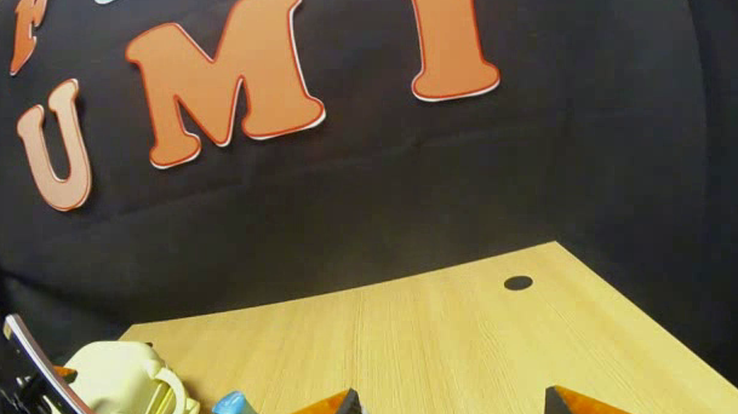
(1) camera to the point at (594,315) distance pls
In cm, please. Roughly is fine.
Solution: 48
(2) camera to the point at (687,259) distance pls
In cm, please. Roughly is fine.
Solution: 62
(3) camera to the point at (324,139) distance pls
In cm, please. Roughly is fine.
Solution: 70
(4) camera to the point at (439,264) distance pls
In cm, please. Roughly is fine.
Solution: 79
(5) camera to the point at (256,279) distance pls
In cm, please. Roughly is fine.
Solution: 80
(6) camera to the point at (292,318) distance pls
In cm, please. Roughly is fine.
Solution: 74
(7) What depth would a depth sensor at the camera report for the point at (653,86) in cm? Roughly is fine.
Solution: 58
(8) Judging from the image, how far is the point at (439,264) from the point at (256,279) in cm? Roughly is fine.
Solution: 39
